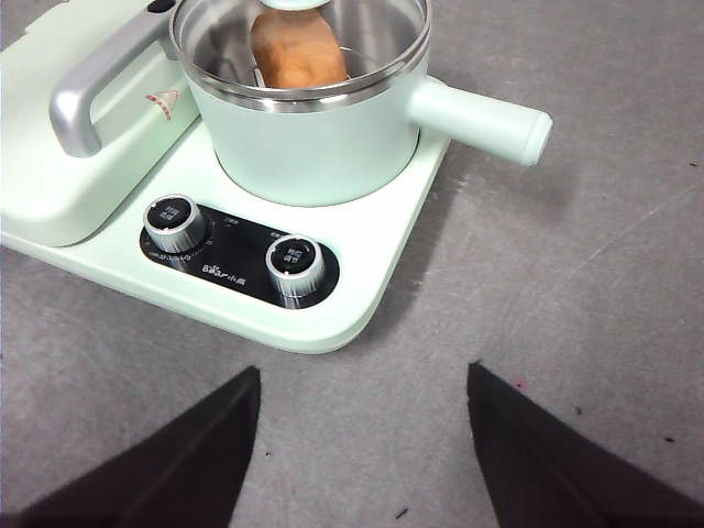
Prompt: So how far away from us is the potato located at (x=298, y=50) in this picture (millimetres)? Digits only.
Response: 300

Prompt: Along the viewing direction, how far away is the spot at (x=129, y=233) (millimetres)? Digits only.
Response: 326

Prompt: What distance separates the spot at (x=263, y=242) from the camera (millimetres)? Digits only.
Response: 320

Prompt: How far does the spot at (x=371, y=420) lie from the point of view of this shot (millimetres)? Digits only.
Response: 310

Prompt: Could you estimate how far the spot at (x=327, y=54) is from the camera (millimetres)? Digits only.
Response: 301

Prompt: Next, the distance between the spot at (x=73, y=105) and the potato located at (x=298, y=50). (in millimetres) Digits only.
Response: 140

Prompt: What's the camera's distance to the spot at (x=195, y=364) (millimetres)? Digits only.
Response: 334

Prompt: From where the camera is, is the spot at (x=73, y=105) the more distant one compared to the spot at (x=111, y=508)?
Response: yes

